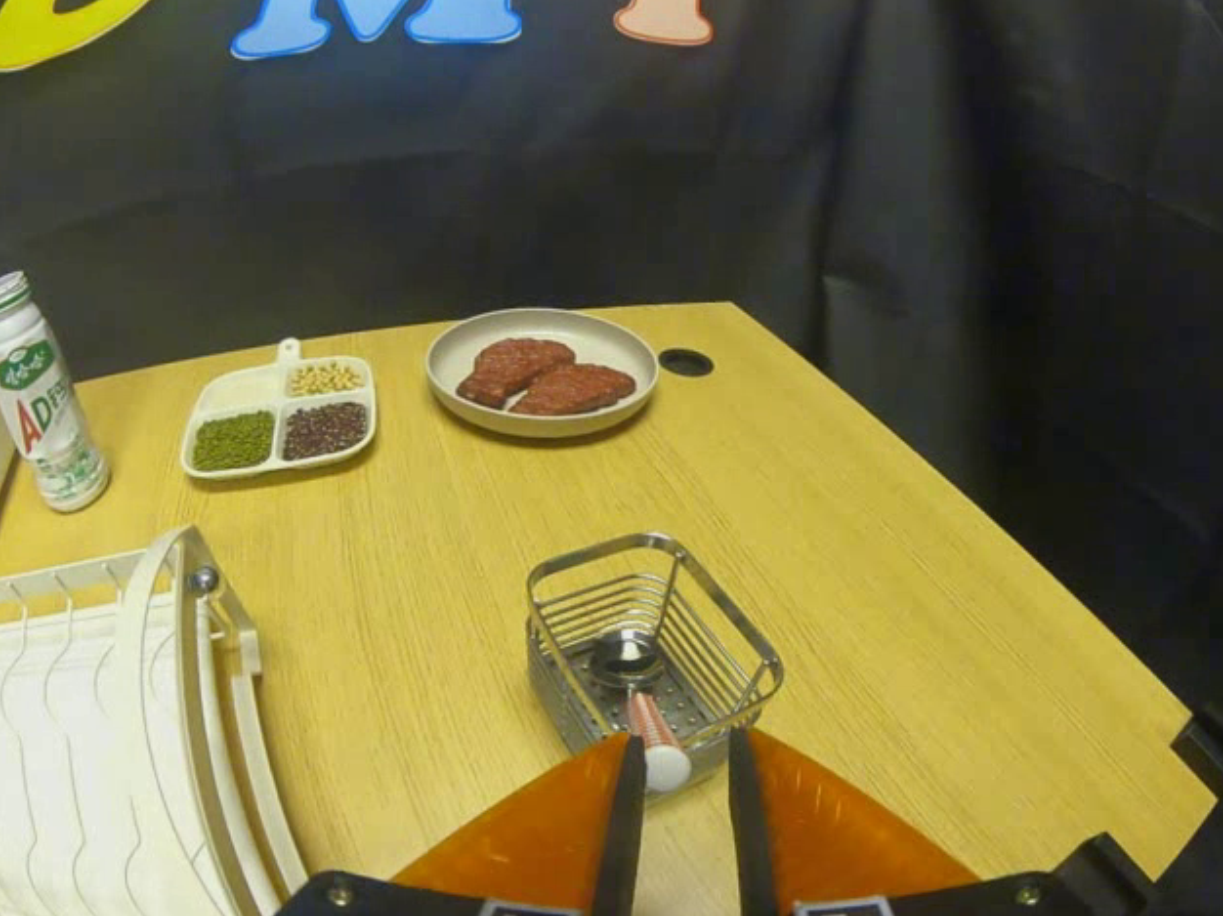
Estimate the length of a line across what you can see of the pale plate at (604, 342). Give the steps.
Actual size ≈ 20.5 cm
Opposite edges: (426, 374), (657, 374)
Size in pixels = 657 - 426 = 231 px
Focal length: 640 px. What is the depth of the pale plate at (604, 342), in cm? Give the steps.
Depth = focal length × actual size / size in pixels = 640 × 20.5 / 231 = 56.8 cm
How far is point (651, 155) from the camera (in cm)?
76.0
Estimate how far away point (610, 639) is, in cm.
28.8
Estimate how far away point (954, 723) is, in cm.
31.2
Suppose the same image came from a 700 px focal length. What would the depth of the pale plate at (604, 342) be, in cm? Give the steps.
Depth = focal length × actual size / size in pixels = 700 × 20.5 / 231 = 62.1 cm
